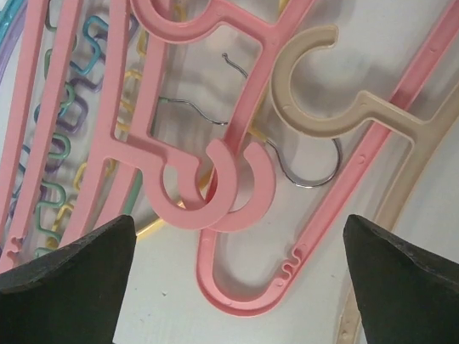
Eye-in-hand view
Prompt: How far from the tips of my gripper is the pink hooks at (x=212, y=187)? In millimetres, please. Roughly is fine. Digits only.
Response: 136

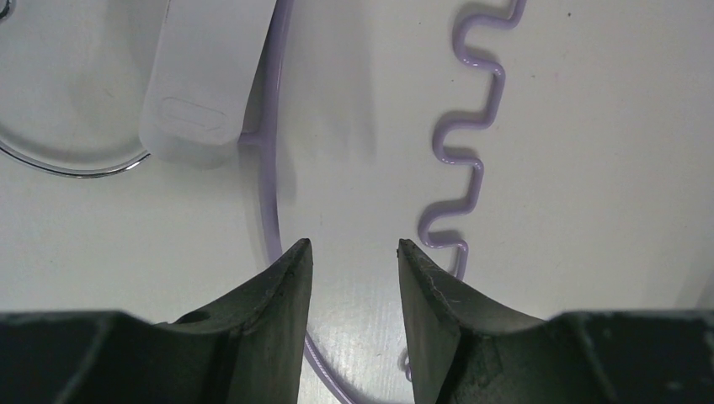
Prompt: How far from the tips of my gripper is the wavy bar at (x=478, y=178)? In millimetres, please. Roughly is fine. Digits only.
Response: 90

